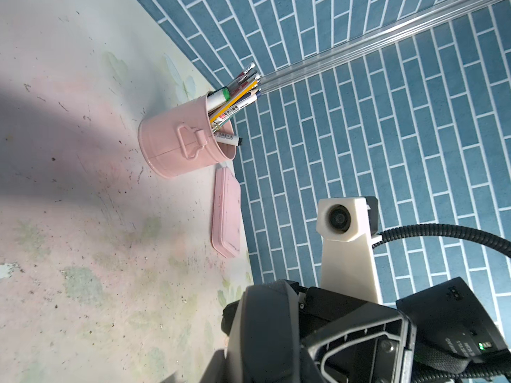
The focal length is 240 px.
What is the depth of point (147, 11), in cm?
44.2
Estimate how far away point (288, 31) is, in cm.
56.2
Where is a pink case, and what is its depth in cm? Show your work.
Location: (226, 224)
Opposite edges: (225, 256), (229, 168)
Span in pixels = sqrt((229 - 225)^2 + (256 - 168)^2) = 88 px
Physical span: about 19.8 cm
Distance from the camera = focal length * physical span / span in pixels = 240 * 19.8 / 88 = 54.0 cm
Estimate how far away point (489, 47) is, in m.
0.547
